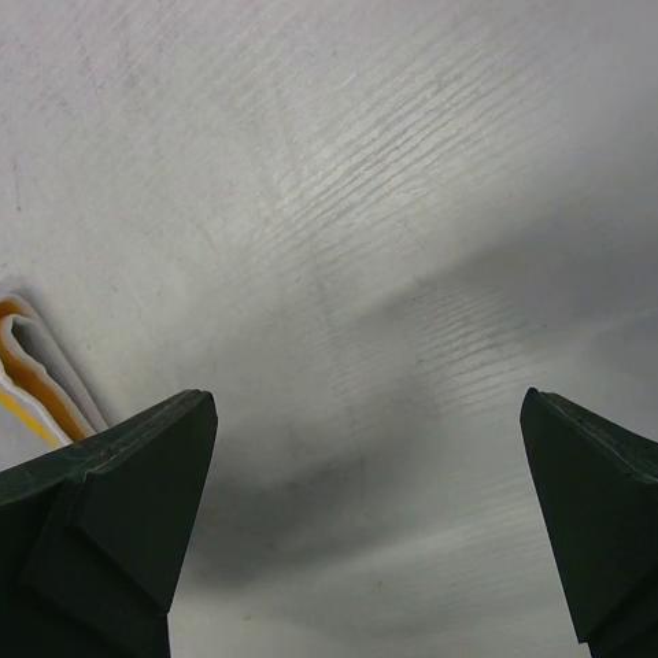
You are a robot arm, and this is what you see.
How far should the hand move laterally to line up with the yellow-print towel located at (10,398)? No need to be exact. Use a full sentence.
The left/right displacement of the yellow-print towel located at (10,398) relative to the tool tip is 17 centimetres left.
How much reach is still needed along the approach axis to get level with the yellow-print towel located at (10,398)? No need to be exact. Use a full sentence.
The along-axis distance from the fingertips to the yellow-print towel located at (10,398) works out to 6 centimetres.
